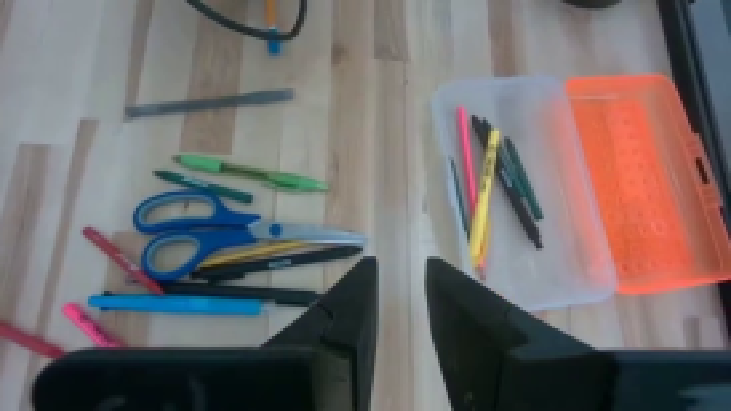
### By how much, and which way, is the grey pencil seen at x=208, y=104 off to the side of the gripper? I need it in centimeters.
The off-center distance of the grey pencil seen at x=208, y=104 from the gripper centerline is 15.9 cm to the left.

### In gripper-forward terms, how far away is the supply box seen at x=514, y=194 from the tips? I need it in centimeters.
The supply box seen at x=514, y=194 lies ahead of the gripper tips, along the gripper axis, by 24.2 cm.

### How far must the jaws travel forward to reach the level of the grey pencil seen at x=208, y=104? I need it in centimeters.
Measured along the approach axis, the fingertips are short of the grey pencil seen at x=208, y=104 by 26.3 cm.

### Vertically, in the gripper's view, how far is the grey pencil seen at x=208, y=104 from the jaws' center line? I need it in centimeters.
In the end effector frame, the vertical misalignment between the approach axis and the grey pencil seen at x=208, y=104 is 2.5 cm up.

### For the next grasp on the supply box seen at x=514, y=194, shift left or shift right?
With respect to the fingers, the supply box seen at x=514, y=194 is located on the right.

